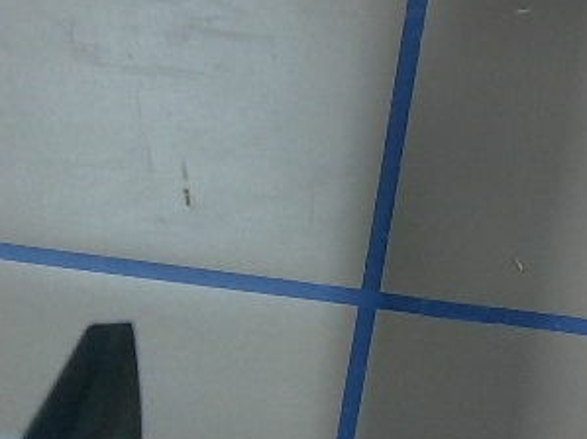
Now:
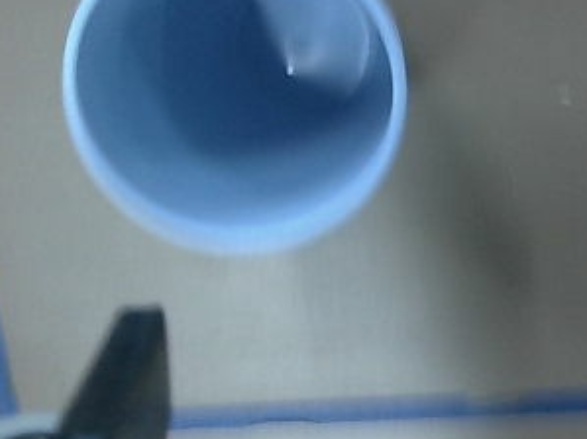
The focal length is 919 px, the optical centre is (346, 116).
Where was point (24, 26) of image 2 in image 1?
out of view
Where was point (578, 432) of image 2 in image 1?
out of view
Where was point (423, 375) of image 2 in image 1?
out of view
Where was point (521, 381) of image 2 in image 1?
out of view
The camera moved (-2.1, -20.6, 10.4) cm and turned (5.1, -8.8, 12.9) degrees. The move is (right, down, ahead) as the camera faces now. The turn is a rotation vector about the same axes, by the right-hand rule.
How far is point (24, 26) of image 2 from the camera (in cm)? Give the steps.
Same point in image 1: out of view, so can't triangulate
Depth: about 31.5 cm
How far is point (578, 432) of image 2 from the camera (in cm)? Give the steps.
Same point in image 1: out of view, so can't triangulate
Depth: about 32.5 cm
